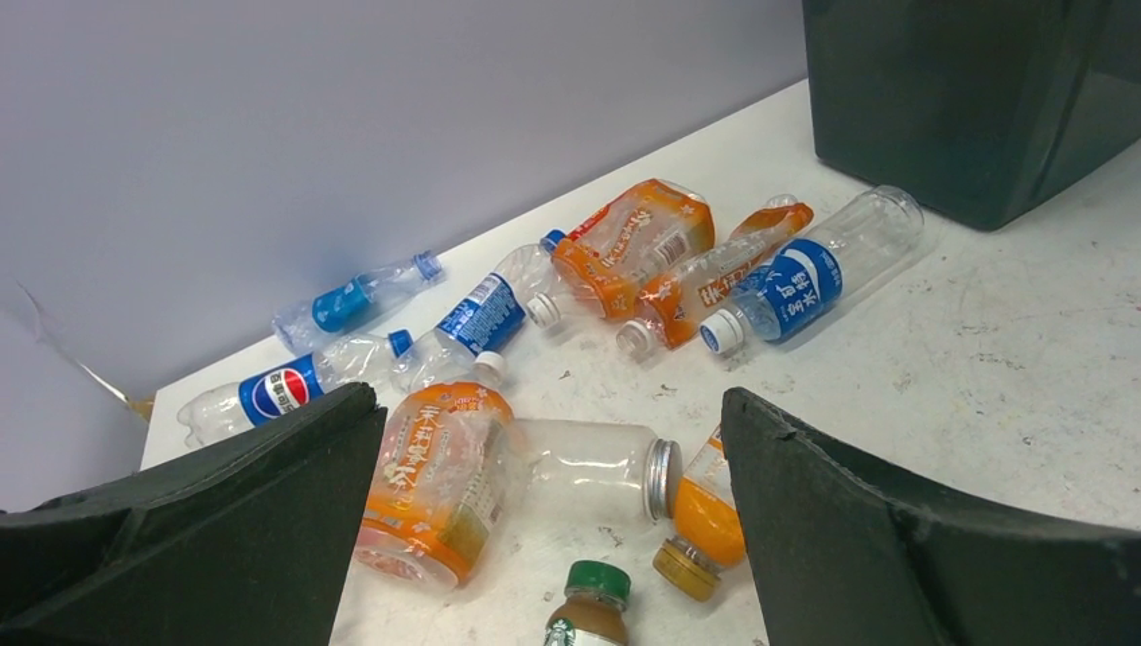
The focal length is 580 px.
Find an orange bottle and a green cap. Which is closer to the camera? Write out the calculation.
Orange bottle: pixel (450, 477), depth ≈ 41.8 cm
Green cap: pixel (592, 575), depth ≈ 35.7 cm
Depths: 35.7 < 41.8
Closer: green cap
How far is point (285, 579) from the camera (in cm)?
9.9
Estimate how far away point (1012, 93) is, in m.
0.413
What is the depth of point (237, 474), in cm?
8.6
